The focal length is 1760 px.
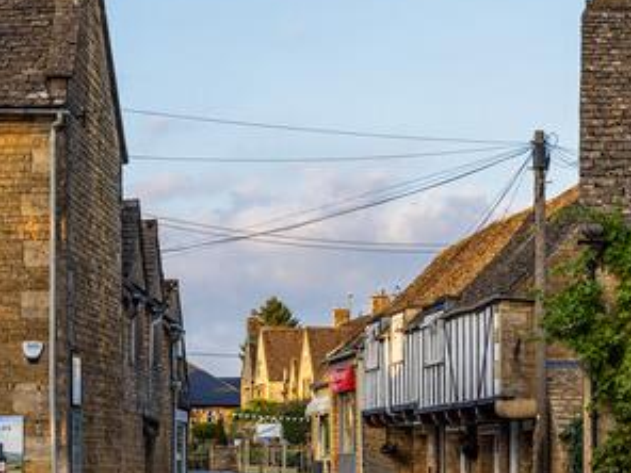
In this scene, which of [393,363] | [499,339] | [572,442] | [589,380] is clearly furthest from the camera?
[393,363]

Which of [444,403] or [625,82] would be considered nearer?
[625,82]

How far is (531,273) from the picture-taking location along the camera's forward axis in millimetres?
35375

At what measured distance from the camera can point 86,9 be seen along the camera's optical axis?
932 inches

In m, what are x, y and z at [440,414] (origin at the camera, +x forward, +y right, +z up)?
(40.14, 2.82, -4.04)

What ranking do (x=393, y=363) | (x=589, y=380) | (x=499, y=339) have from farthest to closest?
1. (x=393, y=363)
2. (x=499, y=339)
3. (x=589, y=380)

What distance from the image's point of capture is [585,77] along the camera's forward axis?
22.5 metres

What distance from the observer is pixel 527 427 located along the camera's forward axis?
117 ft

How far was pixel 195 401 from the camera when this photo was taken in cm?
6290

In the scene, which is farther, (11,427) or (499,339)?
(499,339)

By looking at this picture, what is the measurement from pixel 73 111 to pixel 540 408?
37.2 feet

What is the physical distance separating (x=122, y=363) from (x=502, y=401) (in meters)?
9.22

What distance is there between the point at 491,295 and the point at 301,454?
3407 centimetres

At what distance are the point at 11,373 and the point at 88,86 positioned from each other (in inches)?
180

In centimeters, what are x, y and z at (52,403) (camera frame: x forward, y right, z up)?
(2159, -326, -208)

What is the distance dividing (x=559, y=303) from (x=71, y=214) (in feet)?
20.9

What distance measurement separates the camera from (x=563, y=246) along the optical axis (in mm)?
35172

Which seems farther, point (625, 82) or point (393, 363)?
point (393, 363)

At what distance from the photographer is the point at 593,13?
23.1 meters

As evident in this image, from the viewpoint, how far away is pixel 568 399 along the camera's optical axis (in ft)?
110

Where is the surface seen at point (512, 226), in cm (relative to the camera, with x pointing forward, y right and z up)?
(4177, 462, 22)

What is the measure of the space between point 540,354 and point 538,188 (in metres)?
2.91

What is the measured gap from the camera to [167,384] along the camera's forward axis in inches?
1330
